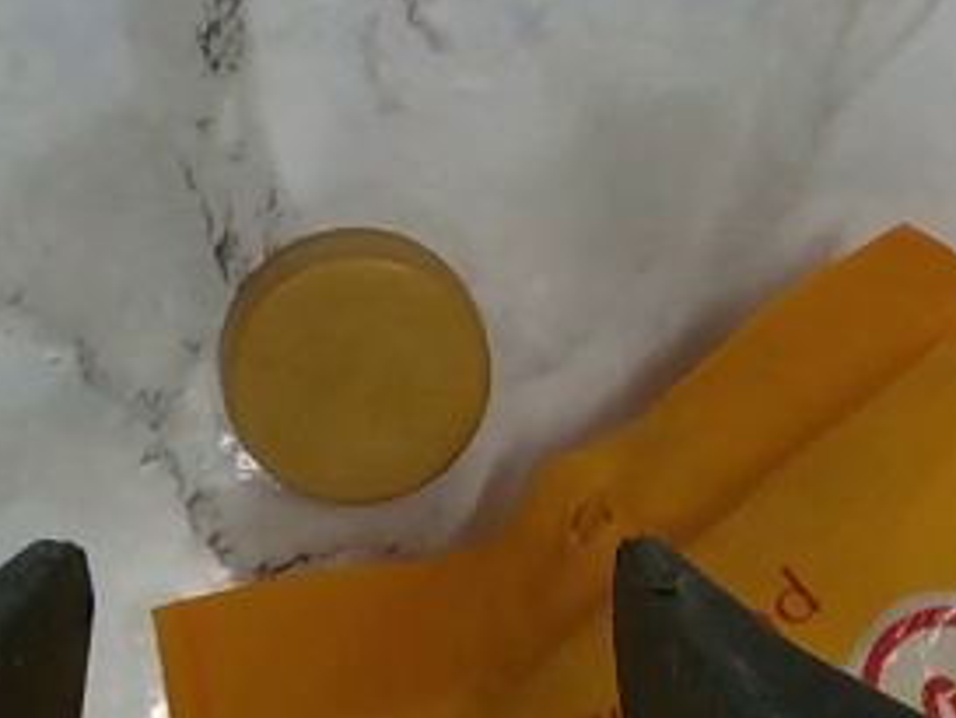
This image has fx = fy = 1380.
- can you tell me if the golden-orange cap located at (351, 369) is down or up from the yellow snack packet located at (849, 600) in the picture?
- Up.
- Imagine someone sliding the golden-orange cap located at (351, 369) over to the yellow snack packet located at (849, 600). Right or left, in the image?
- Right.
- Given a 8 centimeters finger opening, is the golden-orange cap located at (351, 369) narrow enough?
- Yes.
